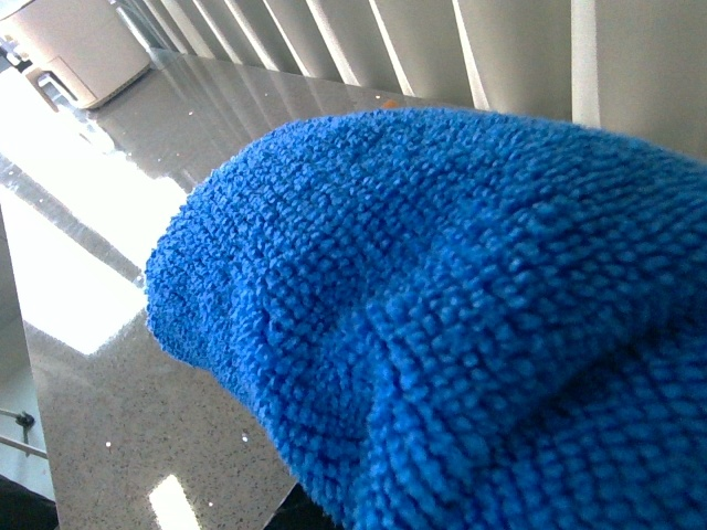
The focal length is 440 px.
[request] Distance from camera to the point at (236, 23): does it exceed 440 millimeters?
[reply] Yep.
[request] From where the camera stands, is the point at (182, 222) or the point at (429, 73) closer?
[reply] The point at (182, 222).
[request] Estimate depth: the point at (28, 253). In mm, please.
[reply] 921 millimeters.
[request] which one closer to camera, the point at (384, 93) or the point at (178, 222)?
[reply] The point at (178, 222).
